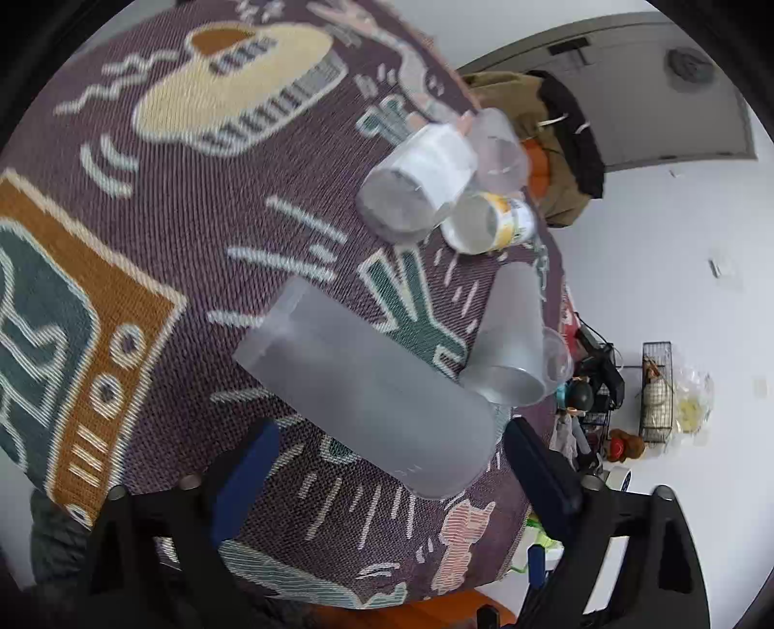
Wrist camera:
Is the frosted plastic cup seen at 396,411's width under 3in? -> yep
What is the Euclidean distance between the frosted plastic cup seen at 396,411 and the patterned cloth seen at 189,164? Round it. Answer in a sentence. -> The real-world distance between the frosted plastic cup seen at 396,411 and the patterned cloth seen at 189,164 is approximately 7in.
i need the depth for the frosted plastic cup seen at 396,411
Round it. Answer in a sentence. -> The distance between the lens and the frosted plastic cup seen at 396,411 is 6in.
